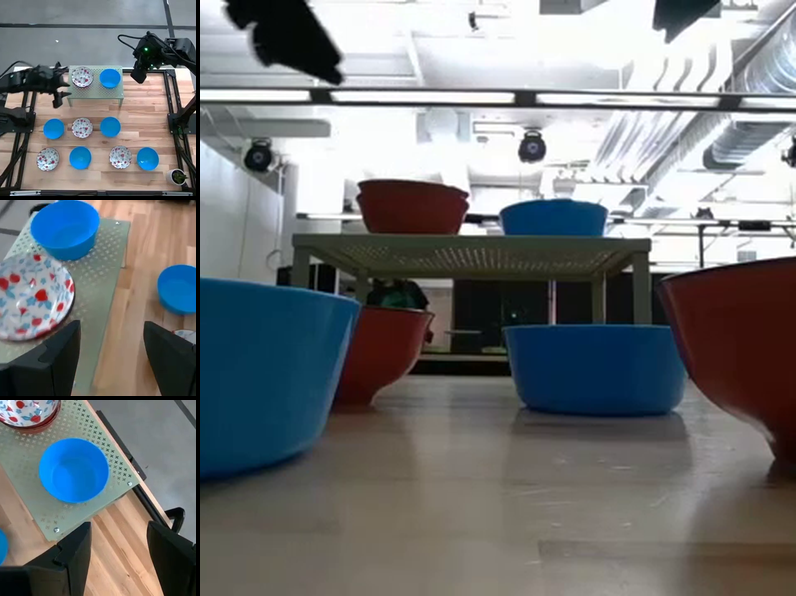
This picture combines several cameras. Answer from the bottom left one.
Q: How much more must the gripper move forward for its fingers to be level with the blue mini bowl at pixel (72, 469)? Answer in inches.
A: 9.9
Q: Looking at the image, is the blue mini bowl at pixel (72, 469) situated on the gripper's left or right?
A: left
